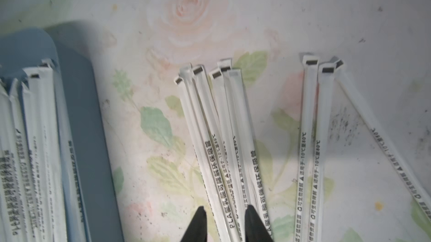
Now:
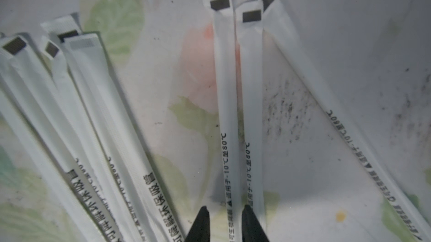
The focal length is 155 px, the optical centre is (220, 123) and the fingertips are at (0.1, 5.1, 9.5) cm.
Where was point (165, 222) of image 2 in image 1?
[257, 184]
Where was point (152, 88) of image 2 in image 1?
[263, 101]
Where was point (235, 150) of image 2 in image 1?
[309, 145]
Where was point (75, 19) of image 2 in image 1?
[231, 61]
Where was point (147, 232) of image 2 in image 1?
[246, 188]
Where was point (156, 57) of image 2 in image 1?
[268, 85]
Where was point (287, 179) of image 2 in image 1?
[341, 170]
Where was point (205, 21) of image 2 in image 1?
[300, 69]
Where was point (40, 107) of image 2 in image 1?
[201, 103]
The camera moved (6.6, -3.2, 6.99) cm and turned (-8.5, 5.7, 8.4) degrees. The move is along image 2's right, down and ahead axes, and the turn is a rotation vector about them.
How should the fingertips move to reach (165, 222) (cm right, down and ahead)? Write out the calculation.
Match in image 1: (257, 184)
Lens distortion: small
Without the rotation = (257, 184) rotated by (8.5, -5.7, -8.4) degrees = (246, 153)
Shift in x = 246 − 165 = 81 px
Pixels from centre = 246 − 220 = 26 px
Depth = (focal length × move right − pixels from centre × move ahead) ÷ shift = (155 × 6.6 − 26 × 6.99) ÷ 81 = (1023 − 181.74) ÷ 81 = 841.26 ÷ 81 = 10.4 cm
Right of the camera ≈ -3.7 cm
Down from the camera ≈ 6.3 cm
From the fingertips = (right, down, depth) − fingertips = (-3.7, 6.3, 10.4) − (0.1, 5.1, 9.5) = (-3.8, 1.2, 0.9) cm
Between the fingers? maybe
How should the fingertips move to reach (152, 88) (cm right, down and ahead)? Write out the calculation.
Match in image 1: (263, 101)
Lens distortion: small
Without the rotation = (263, 101) rotated by (8.5, -5.7, -8.4) degrees = (243, 73)
Shift in x = 243 − 152 = 91 px
Pixels from centre = 243 − 220 = 23 px
Depth = (focal length × move right − pixels from centre × move ahead) ÷ shift = (155 × 6.6 − 23 × 6.99) ÷ 91 = (1023 − 160.77) ÷ 91 = 862.23 ÷ 91 = 9.5 cm
Right of the camera = (x − centre x) × depth ÷ focal length = (152 − 220) × 9.5 ÷ 155 = -4.2 cm
Down from the camera = (y − centre y) × depth ÷ focal length = (88 − 123) × 9.5 ÷ 155 = -2.1 cm
From the fingertips = (right, down, depth) − fingertips = (-4.2, -2.1, 9.5) − (0.1, 5.1, 9.5) = (-4.3, -7.2, 0.0) cm
Between the fingers? no
